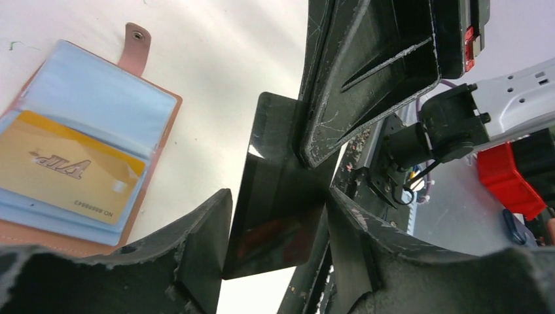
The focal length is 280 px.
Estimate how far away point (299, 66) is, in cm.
42.7
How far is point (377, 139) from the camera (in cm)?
46.7
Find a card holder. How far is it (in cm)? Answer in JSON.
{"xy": [91, 101], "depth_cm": 22.0}
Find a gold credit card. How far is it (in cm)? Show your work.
Location: (62, 168)
Edges: (49, 203), (80, 133)
Size in pixels = sqrt((80 - 49)^2 + (203 - 133)^2) = 77 px
Physical size: about 5.4 cm
Distance from the camera = focal length * physical size / size in pixels = 280 * 5.4 / 77 = 19.6 cm
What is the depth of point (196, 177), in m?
0.26
